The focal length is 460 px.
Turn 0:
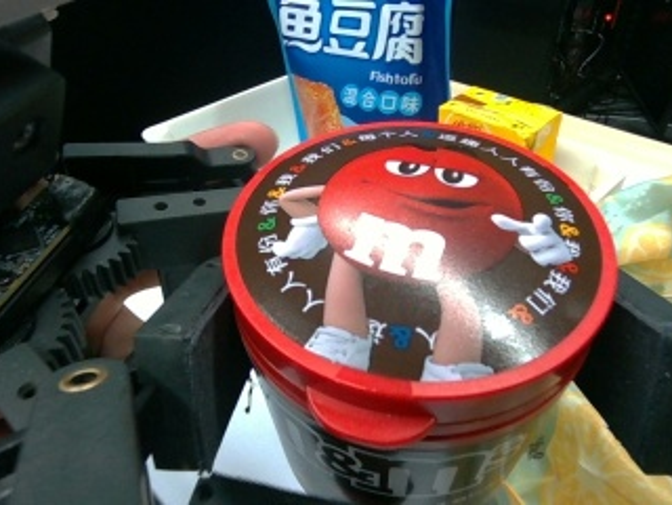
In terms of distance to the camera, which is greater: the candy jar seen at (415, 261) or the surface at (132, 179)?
The surface at (132, 179) lies farther out.

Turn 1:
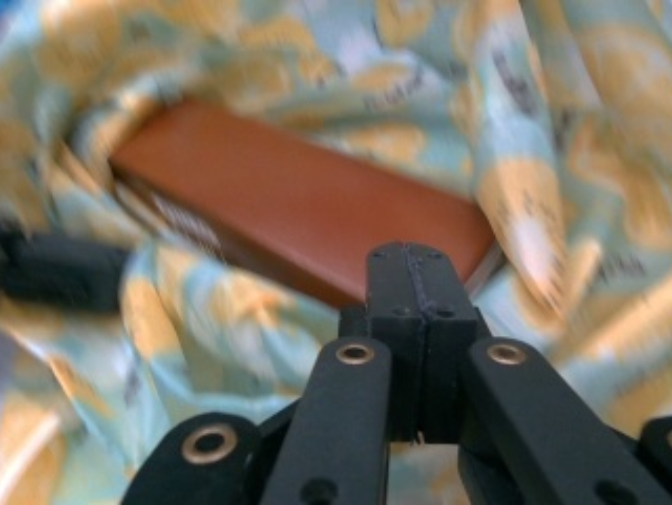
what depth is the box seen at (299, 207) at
Depth: 6.5 in.

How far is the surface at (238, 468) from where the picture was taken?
The camera is 2.1 in from the surface at (238, 468).

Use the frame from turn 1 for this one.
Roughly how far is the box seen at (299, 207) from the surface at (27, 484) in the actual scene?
~4.9 in

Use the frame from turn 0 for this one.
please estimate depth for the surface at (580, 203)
3.2 in or so.

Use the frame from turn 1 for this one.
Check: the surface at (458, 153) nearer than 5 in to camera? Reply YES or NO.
NO.

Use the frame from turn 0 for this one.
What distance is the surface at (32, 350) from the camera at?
It's 3.8 in away.

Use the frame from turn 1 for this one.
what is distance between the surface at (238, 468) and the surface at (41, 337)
Just about 5.8 in.

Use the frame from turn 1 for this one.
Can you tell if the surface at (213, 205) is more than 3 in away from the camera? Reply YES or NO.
YES.

